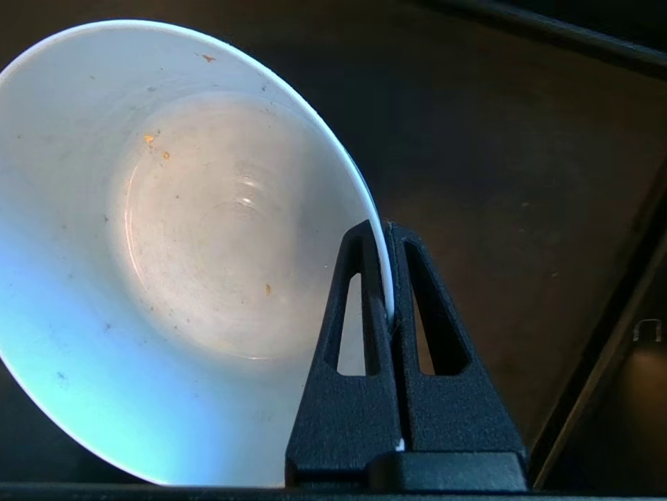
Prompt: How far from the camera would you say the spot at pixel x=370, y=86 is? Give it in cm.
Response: 21.0 cm.

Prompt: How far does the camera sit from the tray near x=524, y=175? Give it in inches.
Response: 8.2 in.

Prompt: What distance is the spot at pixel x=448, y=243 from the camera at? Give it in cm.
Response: 22.3 cm.

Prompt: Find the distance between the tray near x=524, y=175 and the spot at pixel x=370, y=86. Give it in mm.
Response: 84 mm.

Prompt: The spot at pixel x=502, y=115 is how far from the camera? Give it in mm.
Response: 204 mm.

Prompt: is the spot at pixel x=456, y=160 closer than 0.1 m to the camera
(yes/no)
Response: No.

